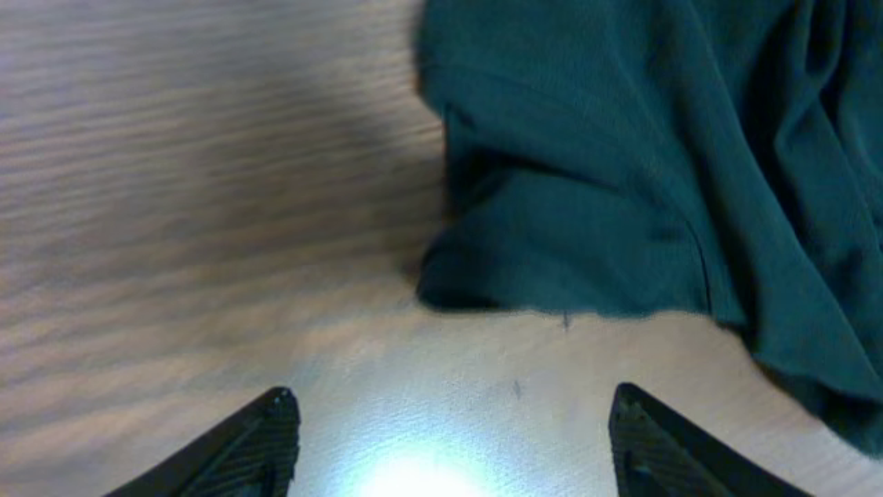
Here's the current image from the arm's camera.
Given the wrist camera frame, should the end effector be moved up or down to point directly at the dark cloth at (x=664, y=123)? -> up
What's the approach-axis offset to the dark cloth at (x=664, y=123) from the fingertips? -> ~5.3 in
Find the left/right offset of the dark cloth at (x=664, y=123) relative to the tips of the gripper. -> 3.9 in right
